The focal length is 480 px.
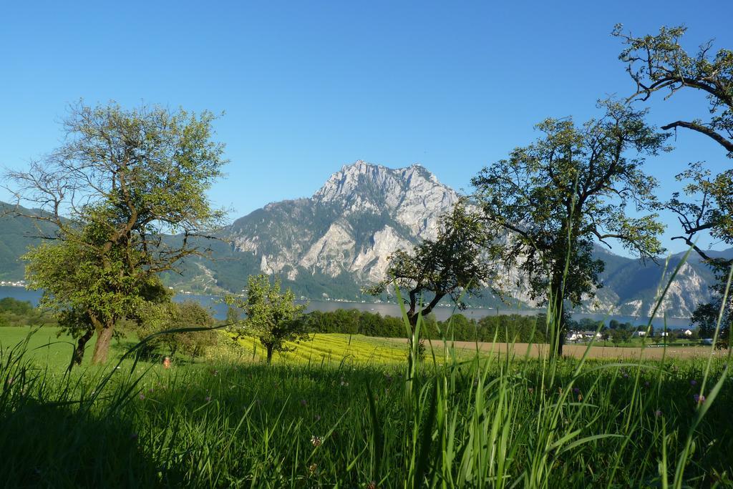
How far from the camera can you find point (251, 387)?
4.74 m

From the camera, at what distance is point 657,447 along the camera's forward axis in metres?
2.58

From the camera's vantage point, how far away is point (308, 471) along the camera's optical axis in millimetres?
2193

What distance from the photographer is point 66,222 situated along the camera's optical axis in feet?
76.8

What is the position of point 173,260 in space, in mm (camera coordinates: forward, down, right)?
(24375, 824, -9869)

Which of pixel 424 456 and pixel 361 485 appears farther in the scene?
pixel 361 485

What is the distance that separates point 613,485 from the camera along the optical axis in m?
2.05

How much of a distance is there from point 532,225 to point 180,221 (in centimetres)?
1914

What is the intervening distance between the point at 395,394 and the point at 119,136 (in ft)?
80.4

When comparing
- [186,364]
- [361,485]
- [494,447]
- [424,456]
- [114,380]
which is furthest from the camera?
[186,364]

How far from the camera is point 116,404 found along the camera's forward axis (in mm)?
1632

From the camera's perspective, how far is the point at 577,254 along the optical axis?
2622 cm

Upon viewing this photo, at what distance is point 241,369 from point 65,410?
4292 millimetres

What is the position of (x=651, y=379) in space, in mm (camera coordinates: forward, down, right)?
(4551, 1296, 2718)

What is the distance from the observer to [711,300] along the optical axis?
2389cm

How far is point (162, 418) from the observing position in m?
3.05

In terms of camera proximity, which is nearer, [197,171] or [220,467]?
[220,467]

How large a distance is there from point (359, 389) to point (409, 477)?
8.99 feet

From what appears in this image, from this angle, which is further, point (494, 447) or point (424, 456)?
point (494, 447)

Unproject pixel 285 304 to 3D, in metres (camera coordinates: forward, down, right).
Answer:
(38.62, 4.85, -6.53)

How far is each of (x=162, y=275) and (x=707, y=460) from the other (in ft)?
99.8

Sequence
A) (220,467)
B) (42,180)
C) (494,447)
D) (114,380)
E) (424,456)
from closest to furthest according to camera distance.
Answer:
(424,456) < (494,447) < (220,467) < (114,380) < (42,180)

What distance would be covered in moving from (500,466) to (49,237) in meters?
26.5
